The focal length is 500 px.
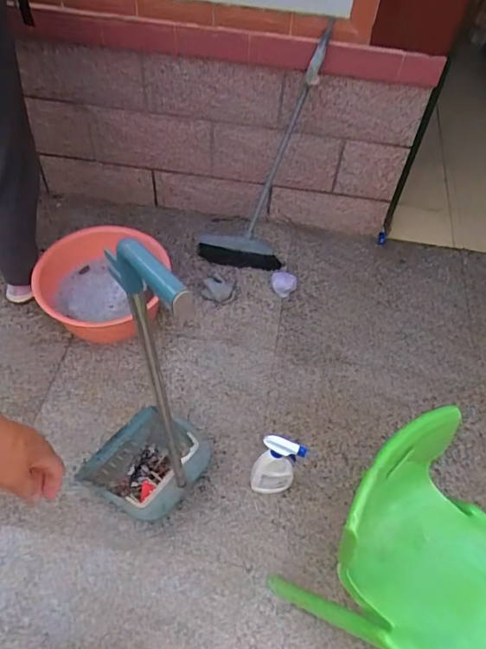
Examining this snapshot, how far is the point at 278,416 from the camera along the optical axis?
129.3 centimetres

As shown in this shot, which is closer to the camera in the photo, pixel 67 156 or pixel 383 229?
pixel 67 156

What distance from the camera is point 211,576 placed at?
107.6 centimetres

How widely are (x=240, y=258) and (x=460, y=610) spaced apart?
104.1cm

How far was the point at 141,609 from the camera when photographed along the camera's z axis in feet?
3.402

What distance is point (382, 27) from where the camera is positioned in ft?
3.887

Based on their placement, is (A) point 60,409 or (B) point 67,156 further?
(B) point 67,156

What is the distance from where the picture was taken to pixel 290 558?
1.102m

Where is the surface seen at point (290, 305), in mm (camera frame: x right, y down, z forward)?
(143, -55, 1486)

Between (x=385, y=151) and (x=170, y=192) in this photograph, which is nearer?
(x=385, y=151)

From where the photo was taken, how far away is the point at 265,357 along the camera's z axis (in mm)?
1382

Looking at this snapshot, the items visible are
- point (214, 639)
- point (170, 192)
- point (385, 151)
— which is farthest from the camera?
point (170, 192)

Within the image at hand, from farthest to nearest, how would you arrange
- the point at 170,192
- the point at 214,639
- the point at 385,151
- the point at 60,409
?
the point at 170,192 → the point at 385,151 → the point at 60,409 → the point at 214,639

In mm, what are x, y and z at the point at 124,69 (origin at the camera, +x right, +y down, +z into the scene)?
(-289, -619, 1214)

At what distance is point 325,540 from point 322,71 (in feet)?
3.671

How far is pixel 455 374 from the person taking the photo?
137.8 cm

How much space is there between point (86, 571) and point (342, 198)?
1.236 m

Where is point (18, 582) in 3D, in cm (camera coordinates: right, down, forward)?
(-47.0, 54.1, 104.7)

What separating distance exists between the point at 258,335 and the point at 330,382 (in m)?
0.243

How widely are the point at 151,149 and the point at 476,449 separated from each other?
3.970ft

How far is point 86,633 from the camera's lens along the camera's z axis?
1006 millimetres

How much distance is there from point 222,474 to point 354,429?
0.357 metres

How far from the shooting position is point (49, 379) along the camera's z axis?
51.32 inches
